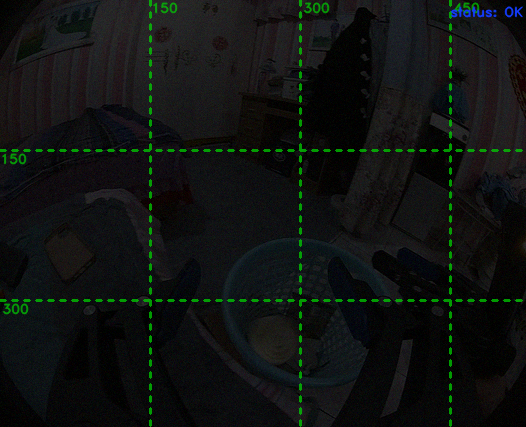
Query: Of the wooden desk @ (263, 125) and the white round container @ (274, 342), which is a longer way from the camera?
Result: The wooden desk
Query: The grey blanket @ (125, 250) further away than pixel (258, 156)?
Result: Nope
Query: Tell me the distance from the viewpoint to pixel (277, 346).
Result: 33.2 centimetres
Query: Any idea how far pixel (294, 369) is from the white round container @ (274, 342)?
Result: 7.6 centimetres
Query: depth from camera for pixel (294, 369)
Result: 30.5 centimetres
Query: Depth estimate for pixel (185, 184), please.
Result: 97.3 centimetres
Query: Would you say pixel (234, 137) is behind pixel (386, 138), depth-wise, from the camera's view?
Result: Yep
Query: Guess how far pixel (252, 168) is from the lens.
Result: 198.9 centimetres
